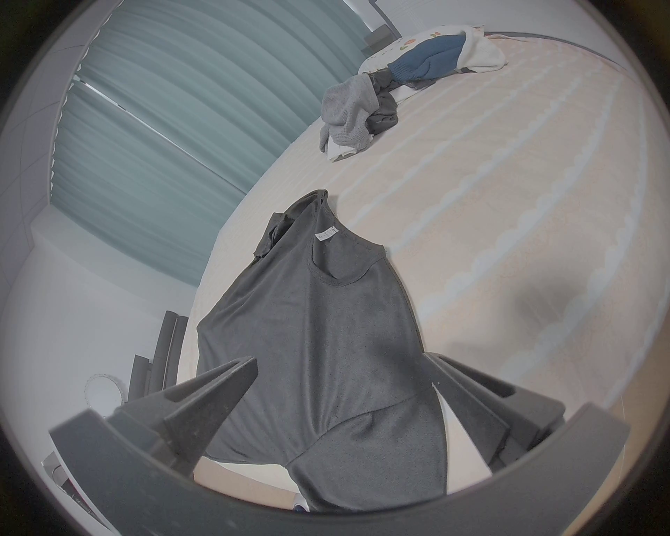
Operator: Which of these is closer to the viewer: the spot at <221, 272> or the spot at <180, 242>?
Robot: The spot at <221, 272>
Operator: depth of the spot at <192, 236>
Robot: Approximately 64.6 in
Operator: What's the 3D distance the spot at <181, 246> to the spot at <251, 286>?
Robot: Approximately 80.7 in
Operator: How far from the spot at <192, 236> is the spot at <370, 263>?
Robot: Approximately 85.5 in
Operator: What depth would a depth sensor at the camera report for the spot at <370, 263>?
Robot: Approximately 7.7 in
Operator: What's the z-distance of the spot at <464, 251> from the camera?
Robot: Approximately 5.4 in
